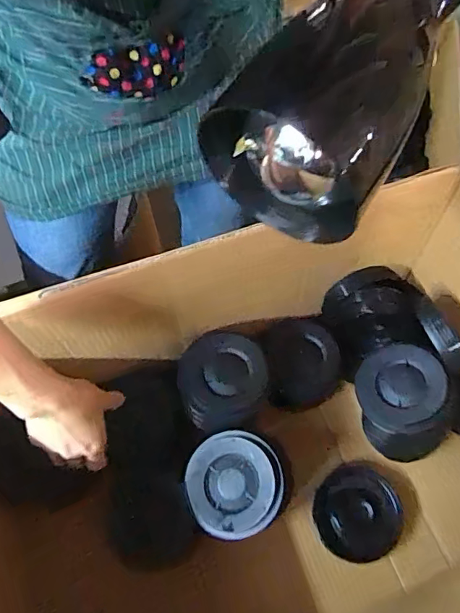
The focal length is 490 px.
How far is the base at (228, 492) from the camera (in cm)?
61.0
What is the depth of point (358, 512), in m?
0.691
